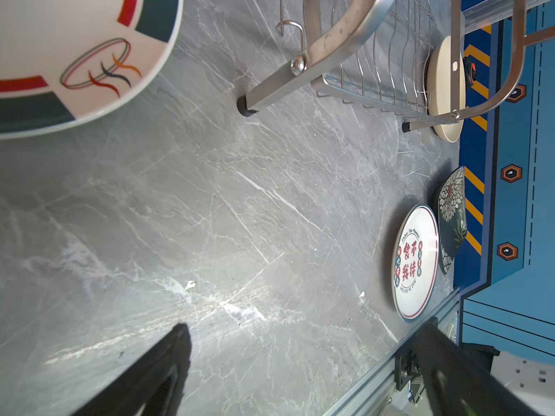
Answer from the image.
[INFO] sideways and up-down gripper shift to the dish rack located at (274, 88): left by 1.9 centimetres, up by 8.2 centimetres
[INFO] remaining stroke from fingertips to the dish rack located at (274, 88): 11.5 centimetres
